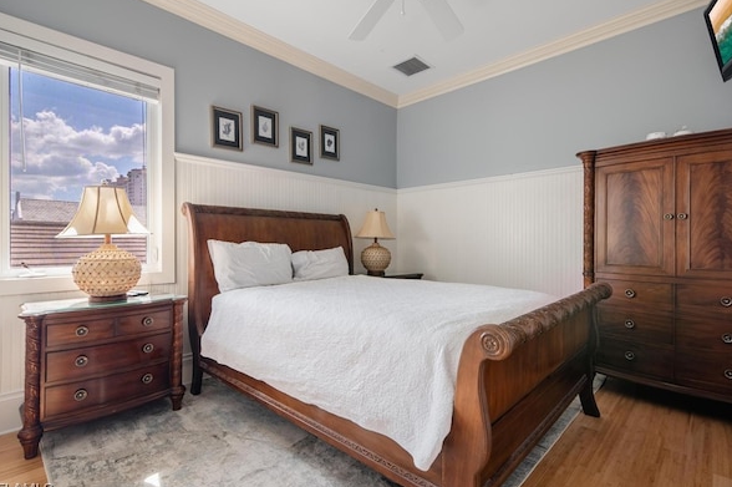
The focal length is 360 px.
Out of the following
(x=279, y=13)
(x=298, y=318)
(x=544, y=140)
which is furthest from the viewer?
(x=544, y=140)

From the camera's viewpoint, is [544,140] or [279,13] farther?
[544,140]

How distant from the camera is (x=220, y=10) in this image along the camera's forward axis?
2950 mm

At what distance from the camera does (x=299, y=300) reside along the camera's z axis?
6.73 feet

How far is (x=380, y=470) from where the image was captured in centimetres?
144

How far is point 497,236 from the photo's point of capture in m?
3.81

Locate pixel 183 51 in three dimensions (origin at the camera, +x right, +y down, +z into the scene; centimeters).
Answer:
(-146, -153, 286)

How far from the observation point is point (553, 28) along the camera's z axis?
10.4ft

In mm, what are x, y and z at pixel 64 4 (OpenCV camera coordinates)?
(-1937, -1534, 2294)

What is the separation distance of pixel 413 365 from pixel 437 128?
141 inches

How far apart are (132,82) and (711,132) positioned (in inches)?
154

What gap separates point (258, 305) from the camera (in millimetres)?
2159

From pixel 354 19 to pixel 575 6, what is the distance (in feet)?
5.88

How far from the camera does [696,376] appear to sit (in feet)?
7.61

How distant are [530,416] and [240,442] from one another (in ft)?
4.92

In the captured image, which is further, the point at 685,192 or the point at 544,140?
the point at 544,140

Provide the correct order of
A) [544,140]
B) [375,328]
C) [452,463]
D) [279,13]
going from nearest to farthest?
1. [452,463]
2. [375,328]
3. [279,13]
4. [544,140]

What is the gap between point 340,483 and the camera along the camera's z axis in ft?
5.37

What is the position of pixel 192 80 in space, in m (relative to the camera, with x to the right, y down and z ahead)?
(-1.41, -1.33, 2.92)

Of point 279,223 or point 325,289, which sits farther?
point 279,223

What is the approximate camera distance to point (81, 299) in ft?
7.38

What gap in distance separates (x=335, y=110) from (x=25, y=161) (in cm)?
270

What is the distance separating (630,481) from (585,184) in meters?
1.97
